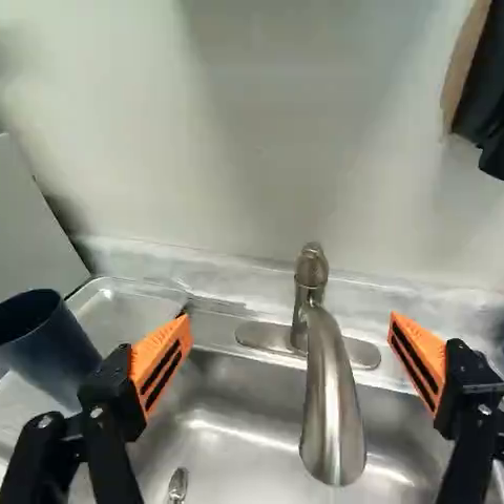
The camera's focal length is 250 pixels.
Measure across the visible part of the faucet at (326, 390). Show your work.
True size ≈ 24.0 cm
Edge pixels: (314, 242), (335, 484)
Apparent size = √((335 - 314)² + (484 - 242)²) = 243 px
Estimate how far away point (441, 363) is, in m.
0.124
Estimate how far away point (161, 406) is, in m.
0.479
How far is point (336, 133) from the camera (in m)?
0.339
